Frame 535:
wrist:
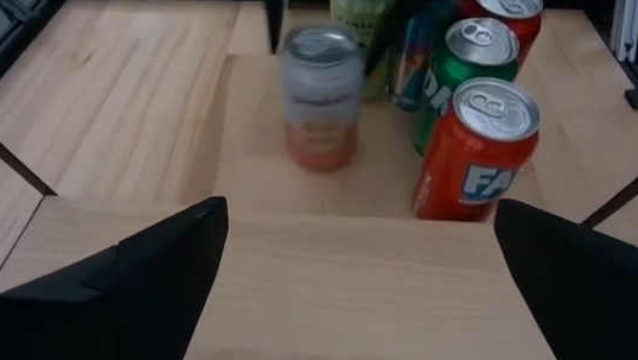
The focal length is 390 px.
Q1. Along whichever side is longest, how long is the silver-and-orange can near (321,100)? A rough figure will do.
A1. Around 129 millimetres.

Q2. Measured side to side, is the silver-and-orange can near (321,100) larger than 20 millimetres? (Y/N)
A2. Y.

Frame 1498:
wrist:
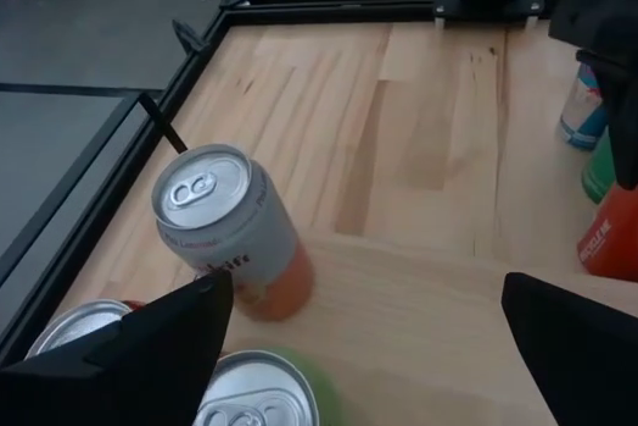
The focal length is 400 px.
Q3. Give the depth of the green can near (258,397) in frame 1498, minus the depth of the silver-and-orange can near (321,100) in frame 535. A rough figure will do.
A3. -154 millimetres.

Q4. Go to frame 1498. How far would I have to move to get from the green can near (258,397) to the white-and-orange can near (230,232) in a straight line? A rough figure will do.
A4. Around 83 millimetres.

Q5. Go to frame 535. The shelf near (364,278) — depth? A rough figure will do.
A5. Around 253 millimetres.

